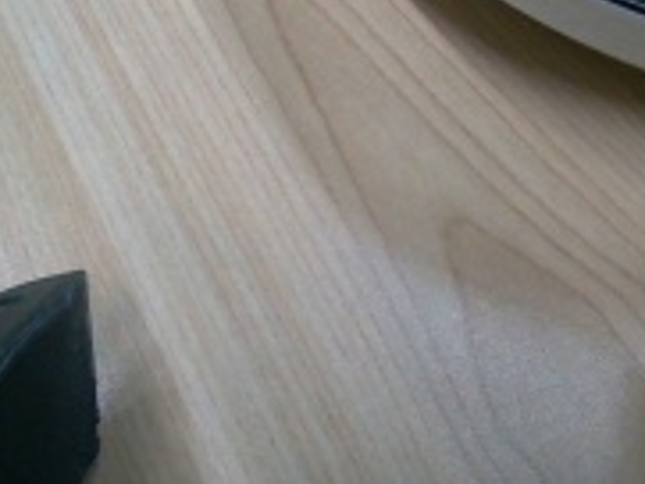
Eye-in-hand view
[request] I'd like to know which is nearer the camera: point (368, 62) or point (286, 393). Answer in JSON.
[reply] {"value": "point (286, 393)"}
[request] How far does point (240, 161) sit from point (547, 87), in inches? Answer in JSON.
[reply] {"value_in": 2.1}
[request] Along the viewing direction, how far away is point (482, 186), in inches? Answer in JSON.
[reply] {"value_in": 4.8}
[request] How much distance separates the camera from point (625, 236), in inches? Answer in JSON.
[reply] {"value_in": 4.6}
[request] At what distance from the camera does point (547, 87) appear, in inches? Answer in JSON.
[reply] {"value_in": 5.2}
[request] How far from the camera would you say point (593, 147) is, in inches? Answer in JSON.
[reply] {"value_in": 4.9}
